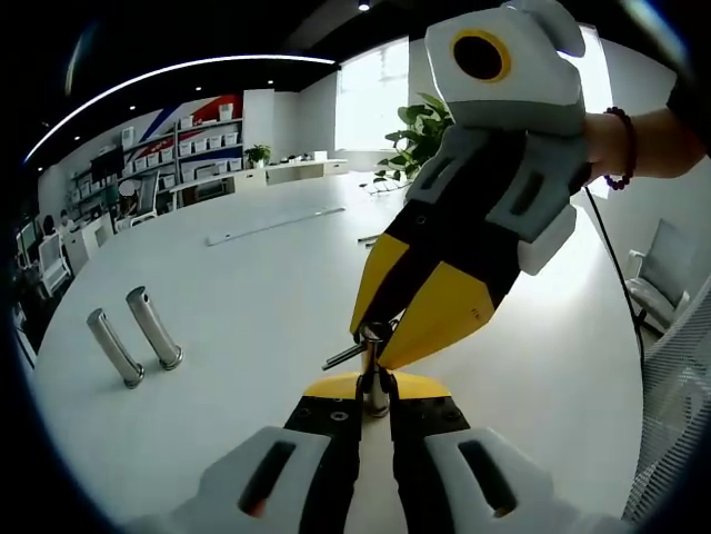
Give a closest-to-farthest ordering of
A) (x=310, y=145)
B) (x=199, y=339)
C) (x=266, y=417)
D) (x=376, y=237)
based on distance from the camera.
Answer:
(x=266, y=417) < (x=199, y=339) < (x=376, y=237) < (x=310, y=145)

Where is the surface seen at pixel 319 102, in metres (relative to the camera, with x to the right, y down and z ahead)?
(-1.082, -3.480, 3.878)

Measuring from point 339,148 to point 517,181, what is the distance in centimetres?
444.0

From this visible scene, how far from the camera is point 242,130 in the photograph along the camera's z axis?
12.570ft

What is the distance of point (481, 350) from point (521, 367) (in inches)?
1.44

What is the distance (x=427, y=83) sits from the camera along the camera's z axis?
6.913ft

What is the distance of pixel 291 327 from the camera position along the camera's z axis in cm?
18.1

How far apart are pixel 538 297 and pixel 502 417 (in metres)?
0.169

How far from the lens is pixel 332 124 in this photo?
12.405 ft

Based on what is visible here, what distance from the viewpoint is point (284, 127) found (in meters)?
4.448

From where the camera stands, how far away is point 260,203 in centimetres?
59.3

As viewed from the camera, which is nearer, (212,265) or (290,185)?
(212,265)

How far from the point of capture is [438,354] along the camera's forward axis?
0.160 meters

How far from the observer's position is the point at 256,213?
0.491 m

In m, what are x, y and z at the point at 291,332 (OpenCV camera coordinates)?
(-0.064, 0.049, 0.177)

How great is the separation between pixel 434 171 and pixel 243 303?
20.1 cm

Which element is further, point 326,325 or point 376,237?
point 376,237

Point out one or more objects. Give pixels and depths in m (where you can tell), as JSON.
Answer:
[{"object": "short metal pin", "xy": [378, 392], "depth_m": 0.106}, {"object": "thin cotter pin", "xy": [346, 356]}]
